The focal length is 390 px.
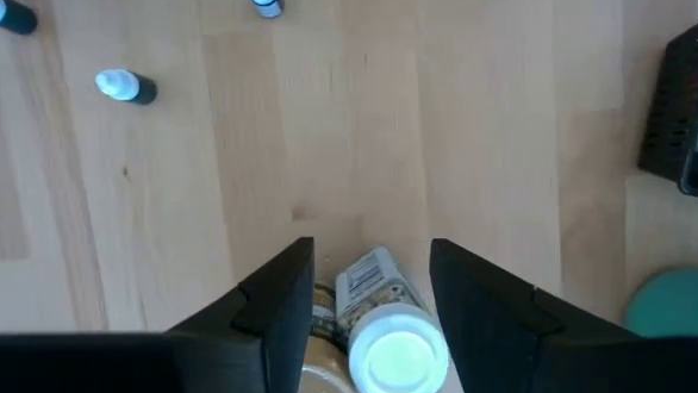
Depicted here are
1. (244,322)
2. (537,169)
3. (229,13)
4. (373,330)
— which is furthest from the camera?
(537,169)

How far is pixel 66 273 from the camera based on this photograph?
27.0 cm

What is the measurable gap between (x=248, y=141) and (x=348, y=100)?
0.073m

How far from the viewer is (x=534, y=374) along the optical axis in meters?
0.062

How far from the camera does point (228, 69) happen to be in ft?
0.839

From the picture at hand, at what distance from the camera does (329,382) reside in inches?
6.57

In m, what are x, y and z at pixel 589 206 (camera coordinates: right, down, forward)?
(0.170, 0.007, 0.277)

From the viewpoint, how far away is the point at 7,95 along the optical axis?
0.830ft

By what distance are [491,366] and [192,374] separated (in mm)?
59

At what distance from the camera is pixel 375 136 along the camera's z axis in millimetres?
265

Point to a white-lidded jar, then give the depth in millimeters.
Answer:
(386, 328), 171 millimeters

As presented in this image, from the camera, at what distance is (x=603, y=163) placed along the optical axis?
273 mm

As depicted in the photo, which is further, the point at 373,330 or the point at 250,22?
the point at 250,22

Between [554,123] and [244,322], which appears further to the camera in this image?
[554,123]

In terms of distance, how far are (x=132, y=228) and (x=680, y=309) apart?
0.361m

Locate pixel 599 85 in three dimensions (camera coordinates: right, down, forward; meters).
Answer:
(0.172, -0.076, 0.266)

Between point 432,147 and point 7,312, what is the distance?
326 millimetres

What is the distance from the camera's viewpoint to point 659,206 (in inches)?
10.95
